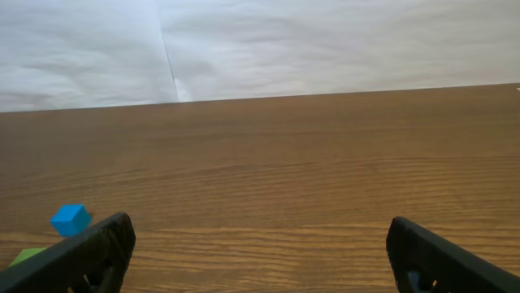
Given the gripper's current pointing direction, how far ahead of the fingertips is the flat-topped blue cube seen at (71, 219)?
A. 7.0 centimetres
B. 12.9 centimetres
B. 12.9 centimetres
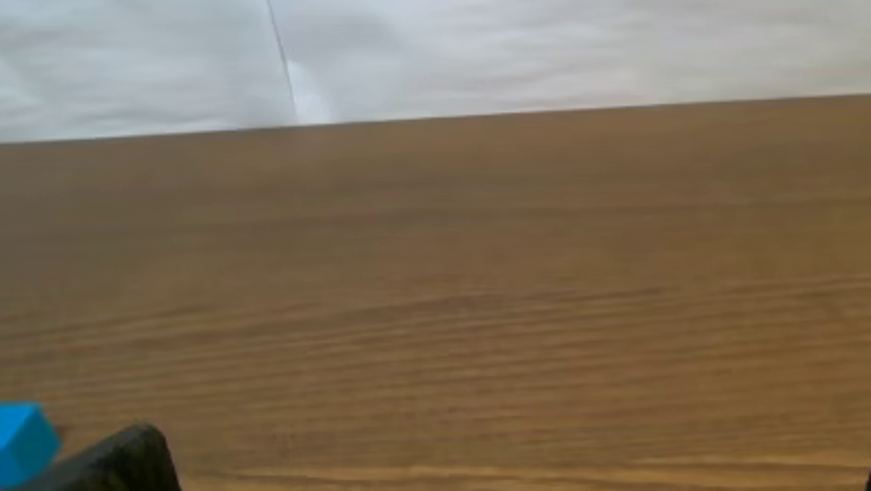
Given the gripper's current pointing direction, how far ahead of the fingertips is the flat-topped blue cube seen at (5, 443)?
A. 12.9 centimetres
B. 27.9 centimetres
A. 12.9 centimetres
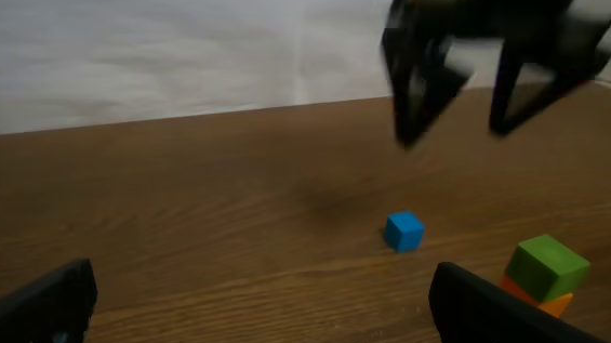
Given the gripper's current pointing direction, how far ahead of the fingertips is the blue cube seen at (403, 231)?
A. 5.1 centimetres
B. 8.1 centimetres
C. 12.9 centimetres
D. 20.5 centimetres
D. 20.5 centimetres
